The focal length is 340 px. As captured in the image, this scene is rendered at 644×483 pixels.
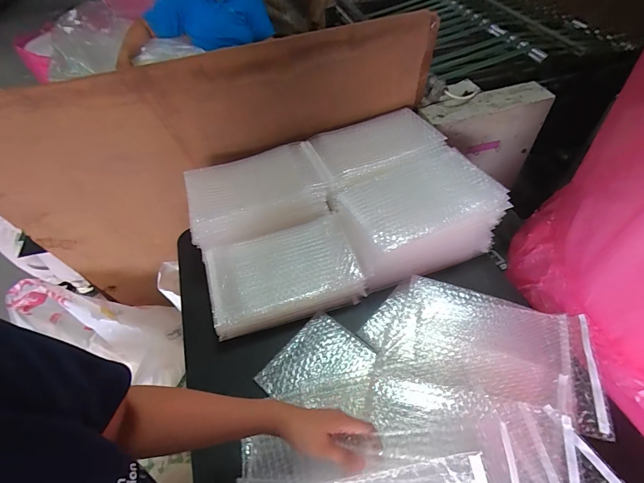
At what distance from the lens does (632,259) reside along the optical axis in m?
0.479

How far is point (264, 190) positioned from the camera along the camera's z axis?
28.43 inches

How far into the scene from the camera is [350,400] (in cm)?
57.5

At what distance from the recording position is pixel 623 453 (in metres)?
0.504

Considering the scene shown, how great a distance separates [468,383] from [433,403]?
75 mm

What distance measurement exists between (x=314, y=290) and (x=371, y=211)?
0.640 feet

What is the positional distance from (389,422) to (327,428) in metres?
0.142

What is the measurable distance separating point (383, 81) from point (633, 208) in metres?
0.593

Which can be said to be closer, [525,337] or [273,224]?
[525,337]

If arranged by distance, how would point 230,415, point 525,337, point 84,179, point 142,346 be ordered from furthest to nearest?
point 142,346, point 84,179, point 525,337, point 230,415

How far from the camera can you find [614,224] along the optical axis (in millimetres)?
495

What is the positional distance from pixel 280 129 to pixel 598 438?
2.879 feet

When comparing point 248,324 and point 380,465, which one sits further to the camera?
point 248,324

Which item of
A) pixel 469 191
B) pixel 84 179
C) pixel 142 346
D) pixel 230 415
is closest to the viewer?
pixel 230 415

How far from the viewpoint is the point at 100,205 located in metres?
0.896

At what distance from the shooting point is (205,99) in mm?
754

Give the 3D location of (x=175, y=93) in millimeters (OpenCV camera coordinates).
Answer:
(-303, -307, 704)

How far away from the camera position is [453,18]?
1.230 meters

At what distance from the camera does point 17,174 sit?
741mm

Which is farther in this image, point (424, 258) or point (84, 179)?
point (84, 179)

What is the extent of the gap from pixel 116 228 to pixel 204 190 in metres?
0.415

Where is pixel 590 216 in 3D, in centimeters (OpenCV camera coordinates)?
(44.4, -4.1, 56.0)

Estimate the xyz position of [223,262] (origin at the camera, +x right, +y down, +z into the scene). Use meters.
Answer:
(-0.206, 0.045, 0.710)
